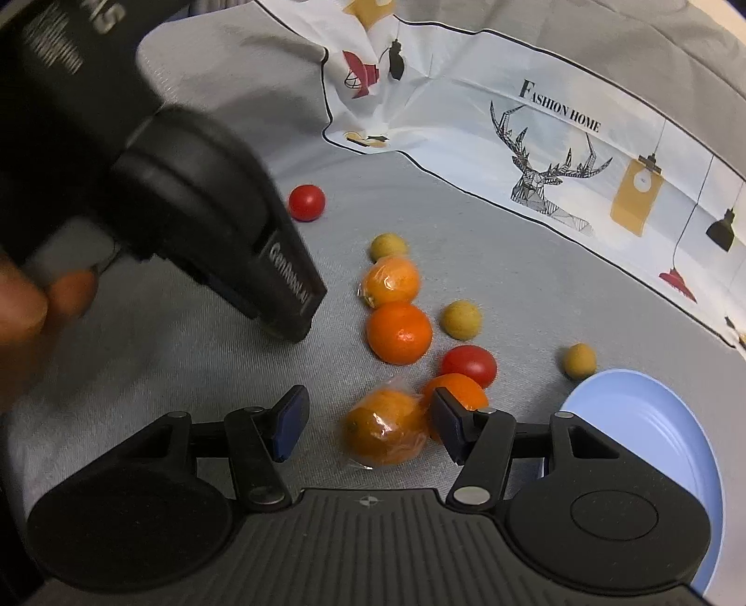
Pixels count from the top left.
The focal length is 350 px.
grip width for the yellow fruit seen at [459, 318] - 28 millimeters.
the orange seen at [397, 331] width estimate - 38 millimeters.
